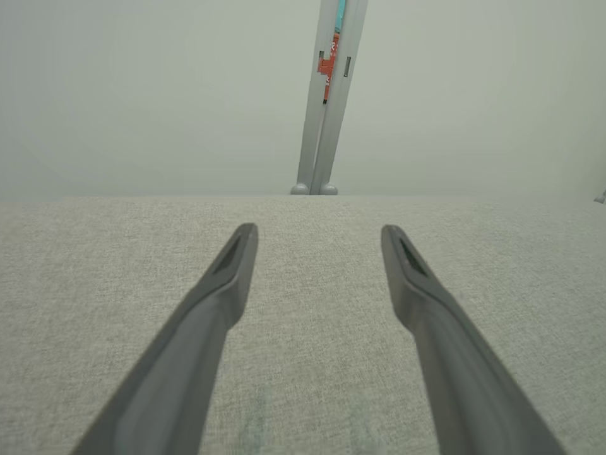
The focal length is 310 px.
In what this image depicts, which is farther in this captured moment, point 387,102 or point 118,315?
point 387,102

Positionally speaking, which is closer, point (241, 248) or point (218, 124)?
point (241, 248)

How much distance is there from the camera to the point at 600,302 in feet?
0.830

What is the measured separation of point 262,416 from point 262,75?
0.531 m

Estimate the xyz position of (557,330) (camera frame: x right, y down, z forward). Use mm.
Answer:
(185, 75, 218)

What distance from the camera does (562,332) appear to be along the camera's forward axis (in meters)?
0.217

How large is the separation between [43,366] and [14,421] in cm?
2.7

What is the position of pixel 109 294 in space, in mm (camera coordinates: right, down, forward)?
(-122, 42, 194)

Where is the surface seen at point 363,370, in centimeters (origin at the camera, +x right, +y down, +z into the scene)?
(3.4, 7.9, 17.3)

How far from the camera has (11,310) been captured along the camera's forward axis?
6.88 inches

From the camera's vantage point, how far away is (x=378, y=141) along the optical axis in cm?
66.5

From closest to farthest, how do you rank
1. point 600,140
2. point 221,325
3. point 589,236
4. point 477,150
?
point 221,325
point 589,236
point 477,150
point 600,140

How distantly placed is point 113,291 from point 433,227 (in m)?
0.293

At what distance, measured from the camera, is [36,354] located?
0.510 ft

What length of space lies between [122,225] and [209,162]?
0.366 meters

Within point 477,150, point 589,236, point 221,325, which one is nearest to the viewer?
point 221,325

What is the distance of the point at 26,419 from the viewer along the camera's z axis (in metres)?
0.131

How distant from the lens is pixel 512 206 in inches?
16.47

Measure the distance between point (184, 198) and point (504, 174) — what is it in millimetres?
828

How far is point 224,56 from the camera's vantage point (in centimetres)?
50.4

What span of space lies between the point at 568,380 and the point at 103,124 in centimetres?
66.6

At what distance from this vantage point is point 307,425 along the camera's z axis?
146mm

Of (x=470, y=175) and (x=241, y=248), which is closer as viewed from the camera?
(x=241, y=248)
